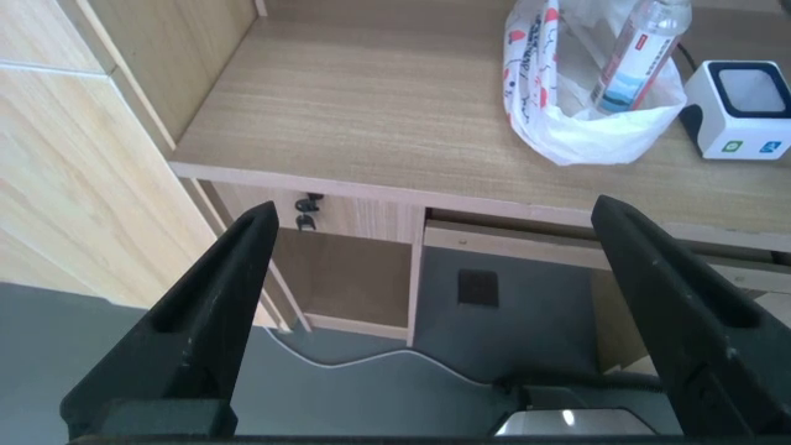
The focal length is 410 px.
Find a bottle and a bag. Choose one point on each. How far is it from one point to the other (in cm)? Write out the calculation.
Bottle: pixel (630, 84), depth: about 44.7 cm
Bag: pixel (548, 94), depth: about 44.7 cm
Offset in the image plane: about 9.2 cm
Depth offset = 44.7 - 44.7 = 0.0 cm
Distance = sqrt(offset in the image plane^2 + depth offset^2) = sqrt(9.2^2 + 0.0^2) = 9.2 cm
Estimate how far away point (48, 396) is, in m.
1.030
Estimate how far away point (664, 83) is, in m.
0.455
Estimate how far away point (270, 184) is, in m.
0.495
